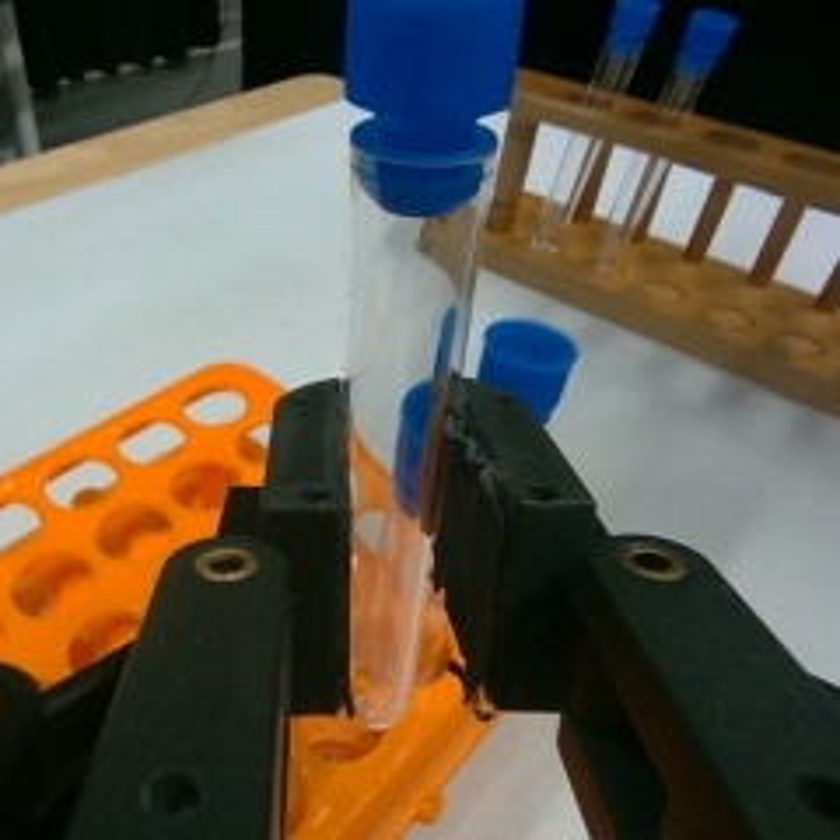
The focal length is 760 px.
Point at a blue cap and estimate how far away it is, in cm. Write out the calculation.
Pixel: (530, 355)
Edge pixels: (486, 331), (566, 388)
Size in the image = sqrt((566 - 486)^2 + (388 - 331)^2) = 98 px
Actual size ≈ 1.7 cm
Depth = focal length * actual size / size in the image = 760 * 1.7 / 98 = 13.2 cm
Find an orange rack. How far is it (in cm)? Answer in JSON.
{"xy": [15, 579], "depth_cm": 17.1}
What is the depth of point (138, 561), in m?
0.18
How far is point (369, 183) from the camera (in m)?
0.06
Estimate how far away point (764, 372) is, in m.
0.32
